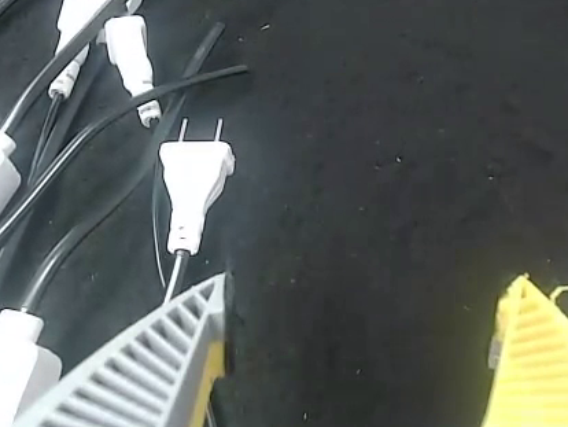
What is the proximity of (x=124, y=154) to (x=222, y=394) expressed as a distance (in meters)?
0.092

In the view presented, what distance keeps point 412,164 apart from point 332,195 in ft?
0.107

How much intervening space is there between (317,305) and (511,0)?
170mm

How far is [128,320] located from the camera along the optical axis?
7.61 inches

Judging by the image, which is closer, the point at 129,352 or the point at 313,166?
the point at 129,352

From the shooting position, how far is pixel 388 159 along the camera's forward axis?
0.744 feet

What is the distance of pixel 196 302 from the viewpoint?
11.6 cm

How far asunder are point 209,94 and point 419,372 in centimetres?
12.7

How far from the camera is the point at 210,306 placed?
114 millimetres

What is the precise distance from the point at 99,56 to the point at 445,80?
0.137 meters

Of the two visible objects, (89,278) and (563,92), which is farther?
(563,92)

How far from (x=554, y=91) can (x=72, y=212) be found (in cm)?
18.9

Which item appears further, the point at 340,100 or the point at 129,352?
the point at 340,100

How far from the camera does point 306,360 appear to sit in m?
0.190

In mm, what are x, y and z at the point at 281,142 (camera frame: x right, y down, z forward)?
(-1, -26, 229)

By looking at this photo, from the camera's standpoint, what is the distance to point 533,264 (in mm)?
208

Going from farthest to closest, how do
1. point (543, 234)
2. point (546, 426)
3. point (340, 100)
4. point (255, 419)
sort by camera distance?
point (340, 100) → point (543, 234) → point (255, 419) → point (546, 426)

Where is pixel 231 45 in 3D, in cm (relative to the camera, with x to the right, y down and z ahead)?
(-2.2, -6.9, 25.3)

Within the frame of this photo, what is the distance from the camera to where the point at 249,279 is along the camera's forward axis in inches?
7.94

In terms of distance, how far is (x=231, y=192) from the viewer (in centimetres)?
21.7

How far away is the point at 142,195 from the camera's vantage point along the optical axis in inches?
8.46

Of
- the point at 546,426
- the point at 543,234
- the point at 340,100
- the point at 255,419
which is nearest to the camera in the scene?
the point at 546,426

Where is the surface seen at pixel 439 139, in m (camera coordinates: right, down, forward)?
(0.058, -0.028, 0.232)
